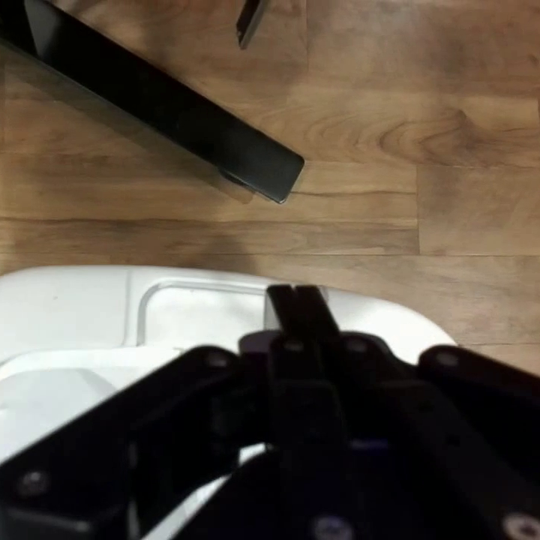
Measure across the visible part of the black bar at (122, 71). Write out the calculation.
Actual span ≈ 7.9 cm
Edges: (105, 100), (133, 53)
Span in pixels = √((133 − 105)² + (100 − 53)²) = 55 px
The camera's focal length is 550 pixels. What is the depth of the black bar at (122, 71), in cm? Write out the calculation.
Depth = focal length × actual span / span in pixels = 550 × 7.9 / 55 = 79.0 cm
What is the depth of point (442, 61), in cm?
94.1
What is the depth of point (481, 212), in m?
0.936
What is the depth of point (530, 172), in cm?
95.5
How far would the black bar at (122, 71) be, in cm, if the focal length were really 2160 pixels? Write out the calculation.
Depth = focal length × actual span / span in pixels = 2160 × 7.9 / 55 = 310.3 cm
